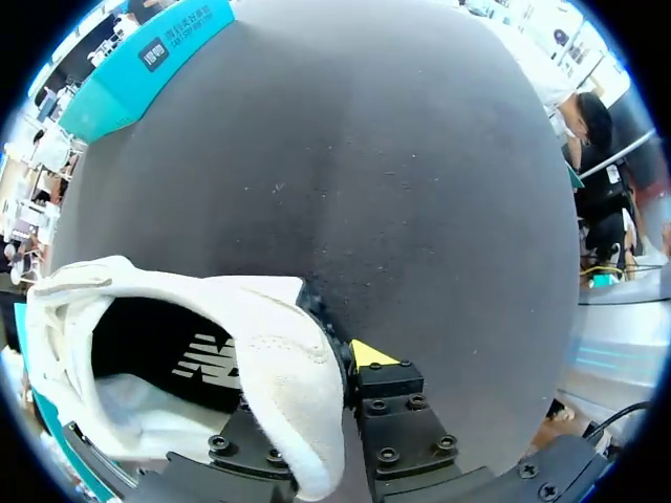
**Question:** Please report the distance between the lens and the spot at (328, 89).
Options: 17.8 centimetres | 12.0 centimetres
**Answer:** 17.8 centimetres

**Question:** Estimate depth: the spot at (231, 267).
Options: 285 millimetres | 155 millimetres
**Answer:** 155 millimetres

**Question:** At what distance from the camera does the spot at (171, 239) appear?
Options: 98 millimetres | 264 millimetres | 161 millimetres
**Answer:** 161 millimetres

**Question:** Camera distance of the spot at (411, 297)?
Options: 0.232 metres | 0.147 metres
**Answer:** 0.147 metres

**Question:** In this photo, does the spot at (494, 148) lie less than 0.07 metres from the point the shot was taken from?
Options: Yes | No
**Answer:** No

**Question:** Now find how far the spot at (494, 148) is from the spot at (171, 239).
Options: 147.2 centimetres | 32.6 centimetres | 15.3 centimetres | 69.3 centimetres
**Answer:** 32.6 centimetres

